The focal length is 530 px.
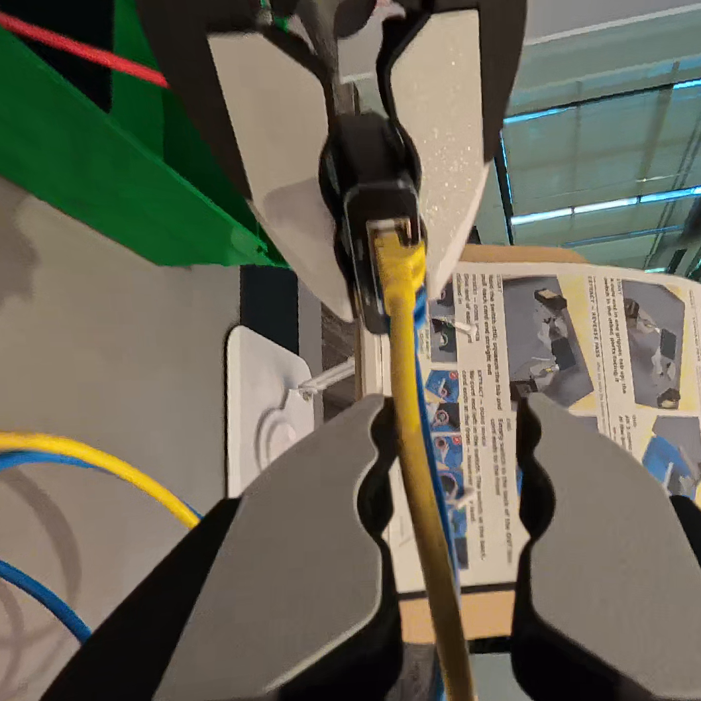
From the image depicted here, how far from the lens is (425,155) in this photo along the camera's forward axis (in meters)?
0.174

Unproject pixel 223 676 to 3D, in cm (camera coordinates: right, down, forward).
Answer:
(-1.5, 4.0, 6.5)

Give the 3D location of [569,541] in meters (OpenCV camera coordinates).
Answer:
(0.034, 0.030, 0.075)

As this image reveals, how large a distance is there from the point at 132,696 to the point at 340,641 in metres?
0.024

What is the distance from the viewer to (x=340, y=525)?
0.286 feet

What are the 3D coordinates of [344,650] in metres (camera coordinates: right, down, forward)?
(-0.001, 0.039, 0.065)

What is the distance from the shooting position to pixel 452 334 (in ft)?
1.536

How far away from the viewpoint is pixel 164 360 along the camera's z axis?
0.443m

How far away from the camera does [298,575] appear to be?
0.078 m

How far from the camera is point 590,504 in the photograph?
0.083 meters

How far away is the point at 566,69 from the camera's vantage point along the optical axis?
328.7 centimetres

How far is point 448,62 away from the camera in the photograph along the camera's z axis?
161 millimetres

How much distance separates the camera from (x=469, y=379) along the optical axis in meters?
0.456
